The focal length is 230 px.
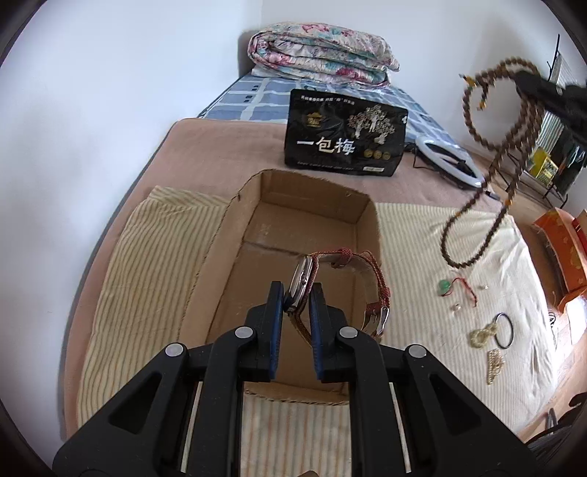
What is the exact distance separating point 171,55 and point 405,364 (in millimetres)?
629

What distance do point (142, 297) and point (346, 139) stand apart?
0.420 metres

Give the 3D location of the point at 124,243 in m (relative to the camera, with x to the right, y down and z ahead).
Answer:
(-0.254, 0.017, 0.268)

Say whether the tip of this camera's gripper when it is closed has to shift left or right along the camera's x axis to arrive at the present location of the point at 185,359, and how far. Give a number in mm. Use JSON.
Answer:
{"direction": "left", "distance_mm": 38}

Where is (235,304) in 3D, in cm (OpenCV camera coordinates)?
(-6.7, 8.3, 24.5)

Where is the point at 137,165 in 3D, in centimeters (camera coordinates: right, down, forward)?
(-32.0, -13.4, 36.5)

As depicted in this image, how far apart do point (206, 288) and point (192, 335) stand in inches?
1.98

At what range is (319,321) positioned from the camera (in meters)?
0.086

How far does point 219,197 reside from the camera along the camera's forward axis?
34.4cm

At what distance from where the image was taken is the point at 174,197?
331 millimetres

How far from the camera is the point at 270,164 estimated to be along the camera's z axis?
0.424 meters

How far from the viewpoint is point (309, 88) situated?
846 millimetres

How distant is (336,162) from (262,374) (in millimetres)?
407

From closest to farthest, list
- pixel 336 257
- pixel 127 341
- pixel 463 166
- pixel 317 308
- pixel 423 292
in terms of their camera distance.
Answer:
pixel 317 308
pixel 336 257
pixel 127 341
pixel 423 292
pixel 463 166

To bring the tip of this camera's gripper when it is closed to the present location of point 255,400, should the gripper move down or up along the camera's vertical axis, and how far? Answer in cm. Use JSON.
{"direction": "down", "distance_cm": 14.2}

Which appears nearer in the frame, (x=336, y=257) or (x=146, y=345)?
(x=336, y=257)

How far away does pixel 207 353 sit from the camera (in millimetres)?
72

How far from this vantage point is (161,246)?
0.910 ft

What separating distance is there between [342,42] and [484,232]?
3.170 ft

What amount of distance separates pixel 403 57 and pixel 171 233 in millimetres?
1735

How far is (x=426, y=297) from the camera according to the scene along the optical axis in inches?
10.99

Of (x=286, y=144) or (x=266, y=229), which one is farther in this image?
(x=286, y=144)

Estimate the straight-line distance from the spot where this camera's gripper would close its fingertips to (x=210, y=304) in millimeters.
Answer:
132

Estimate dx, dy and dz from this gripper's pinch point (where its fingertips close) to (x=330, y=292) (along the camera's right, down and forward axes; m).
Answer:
(0.045, 0.040, 0.139)

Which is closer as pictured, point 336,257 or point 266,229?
point 336,257

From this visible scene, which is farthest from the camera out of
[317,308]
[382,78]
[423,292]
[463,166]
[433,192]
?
[382,78]

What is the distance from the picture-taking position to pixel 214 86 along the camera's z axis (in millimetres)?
668
